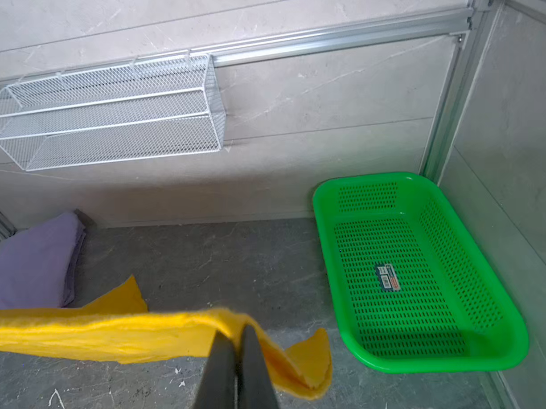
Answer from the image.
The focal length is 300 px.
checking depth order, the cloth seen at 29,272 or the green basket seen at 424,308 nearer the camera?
The green basket.
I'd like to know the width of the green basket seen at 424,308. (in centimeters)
27.7 centimeters.
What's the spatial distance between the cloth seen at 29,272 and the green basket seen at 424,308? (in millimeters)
876 millimeters.
